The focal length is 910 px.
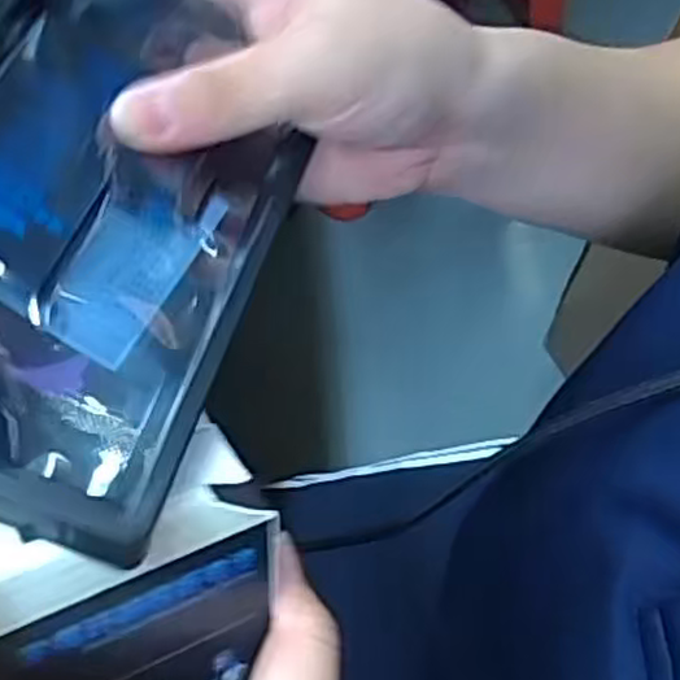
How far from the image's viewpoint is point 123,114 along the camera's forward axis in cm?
24.0

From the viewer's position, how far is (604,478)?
0.283 metres

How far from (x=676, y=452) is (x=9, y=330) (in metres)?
0.187

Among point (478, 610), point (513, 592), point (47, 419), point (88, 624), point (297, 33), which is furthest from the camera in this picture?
point (478, 610)

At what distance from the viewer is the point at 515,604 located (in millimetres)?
320

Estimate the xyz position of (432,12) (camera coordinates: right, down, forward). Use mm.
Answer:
(26, -93, 269)

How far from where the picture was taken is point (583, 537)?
11.33 inches

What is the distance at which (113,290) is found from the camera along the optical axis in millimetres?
228

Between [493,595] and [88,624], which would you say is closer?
[88,624]

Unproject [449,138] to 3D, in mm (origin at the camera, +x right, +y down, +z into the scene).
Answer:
(33, -62, 286)

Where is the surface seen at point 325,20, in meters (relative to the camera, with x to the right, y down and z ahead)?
(-0.004, -0.085, 0.249)

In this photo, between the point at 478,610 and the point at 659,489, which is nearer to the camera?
the point at 659,489

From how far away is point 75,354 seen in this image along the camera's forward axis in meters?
0.214

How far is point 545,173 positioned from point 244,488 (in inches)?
6.83

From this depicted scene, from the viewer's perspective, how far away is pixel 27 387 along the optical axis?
0.669ft

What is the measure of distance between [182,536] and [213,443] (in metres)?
0.028

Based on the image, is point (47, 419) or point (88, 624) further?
point (47, 419)

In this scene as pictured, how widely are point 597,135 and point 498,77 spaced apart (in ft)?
0.182

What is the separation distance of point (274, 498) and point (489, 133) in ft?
1.202

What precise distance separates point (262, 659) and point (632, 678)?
0.119 metres

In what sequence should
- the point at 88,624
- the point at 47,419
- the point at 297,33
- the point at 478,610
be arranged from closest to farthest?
the point at 88,624
the point at 47,419
the point at 297,33
the point at 478,610

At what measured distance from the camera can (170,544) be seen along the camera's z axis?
0.635 feet

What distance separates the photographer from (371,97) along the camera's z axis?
25.2 cm
